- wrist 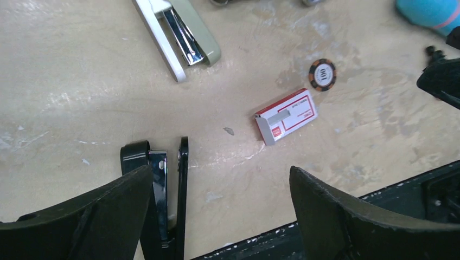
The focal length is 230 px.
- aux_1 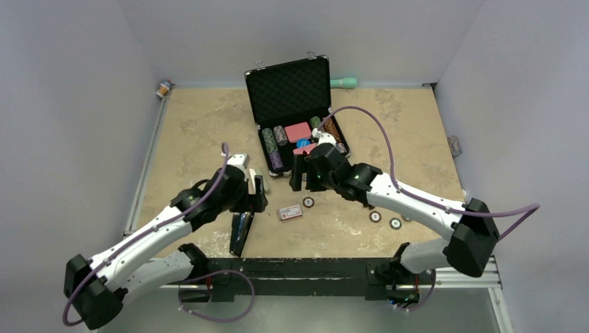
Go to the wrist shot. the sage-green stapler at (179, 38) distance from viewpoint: 21cm
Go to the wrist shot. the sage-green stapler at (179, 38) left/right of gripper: left
